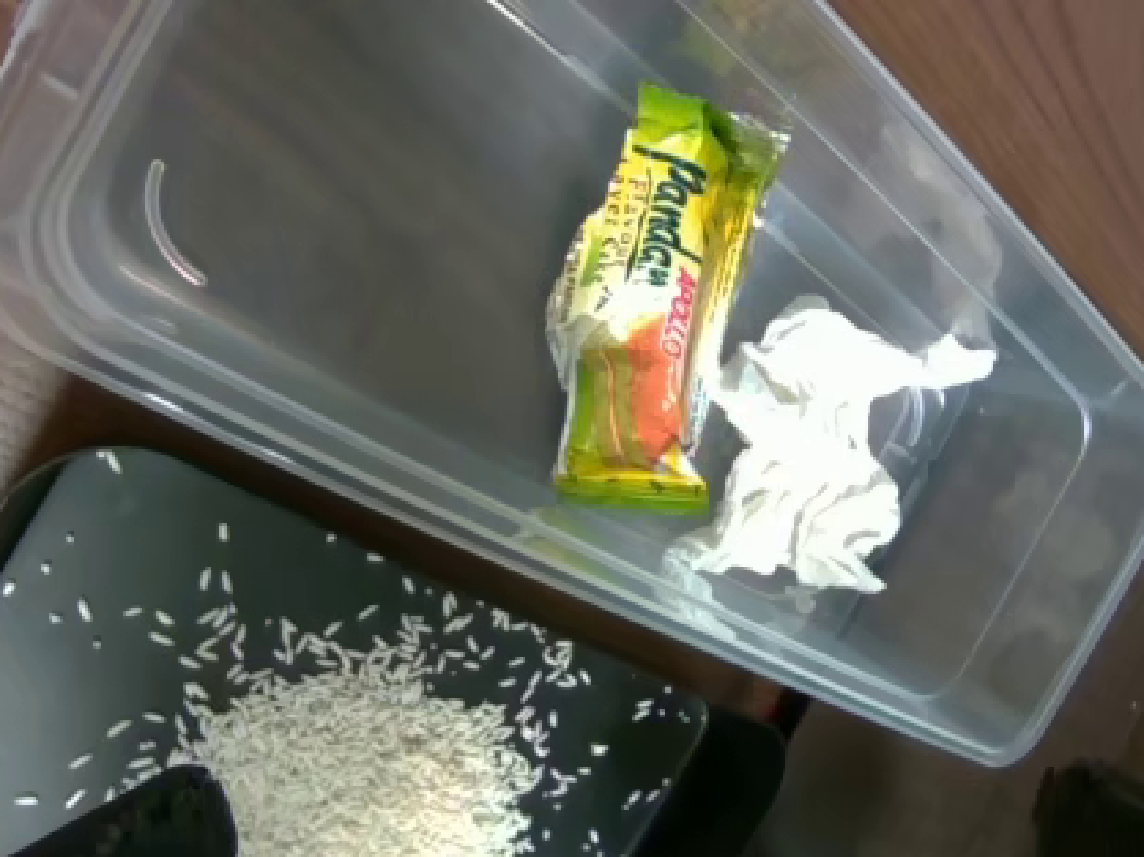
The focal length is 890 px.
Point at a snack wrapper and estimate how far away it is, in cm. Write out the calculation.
Pixel: (663, 302)
Edge pixels: (558, 280), (727, 314)
Span in pixels = √((727 − 558)² + (314 − 280)²) = 172 px
Real span ≈ 5.1 cm
Depth = focal length × real span / span in pixels = 890 × 5.1 / 172 = 26.4 cm
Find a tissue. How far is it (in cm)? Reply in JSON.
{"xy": [825, 480], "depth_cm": 31.1}
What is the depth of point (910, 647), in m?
0.333
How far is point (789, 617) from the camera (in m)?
0.365
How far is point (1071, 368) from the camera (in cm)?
29.2
